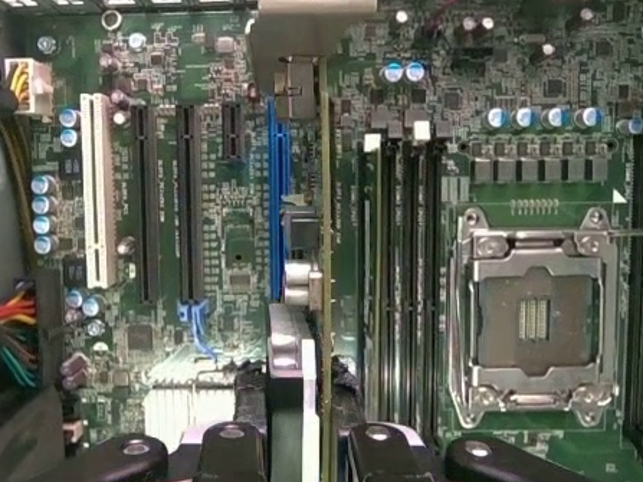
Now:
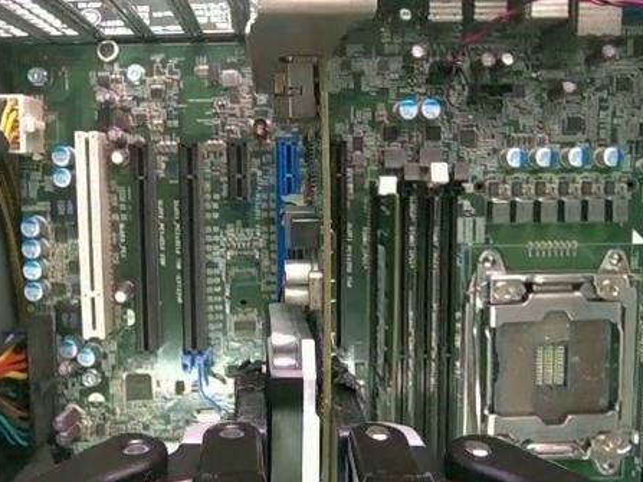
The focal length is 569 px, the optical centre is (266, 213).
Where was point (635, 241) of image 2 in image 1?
[615, 199]
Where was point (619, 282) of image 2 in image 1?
[599, 239]
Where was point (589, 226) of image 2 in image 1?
[569, 185]
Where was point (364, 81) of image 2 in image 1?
[352, 46]
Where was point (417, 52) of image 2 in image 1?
[402, 17]
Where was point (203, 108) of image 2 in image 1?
[200, 73]
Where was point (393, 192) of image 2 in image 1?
[377, 147]
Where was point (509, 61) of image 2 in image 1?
[490, 25]
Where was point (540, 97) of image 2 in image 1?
[521, 60]
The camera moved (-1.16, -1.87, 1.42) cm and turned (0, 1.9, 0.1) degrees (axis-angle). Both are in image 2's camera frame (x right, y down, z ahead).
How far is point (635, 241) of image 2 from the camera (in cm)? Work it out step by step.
Match in image 1: (615, 199)
Lens distortion: small
Corrected for the turn = (615, 199) rotated by (0, -1.9, -0.1) degrees = (590, 199)
Disparity in x = 590 - 635 = -45 px
Pixels from centre = 590 - 266 = 324 px
Depth = (focal length * move right - pixels from centre * move ahead) / disparity = (569 * (-1.16) - 324 * 1.42) / (-45) = (-660.04 - 460.08) / (-45) = -1120.12 / (-45) = 24.9 cm
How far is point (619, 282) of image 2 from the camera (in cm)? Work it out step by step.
Match in image 1: (599, 239)
Lens distortion: small
Corrected for the turn = (599, 239) rotated by (0, -1.9, -0.1) degrees = (574, 238)
Disparity in x = 574 - 619 = -45 px
Pixels from centre = 574 - 266 = 308 px
Depth = (focal length * move right - pixels from centre * move ahead) / disparity = (569 * (-1.16) - 308 * 1.42) / (-45) = (-660.04 - 437.36) / (-45) = -1097.4 / (-45) = 24.4 cm
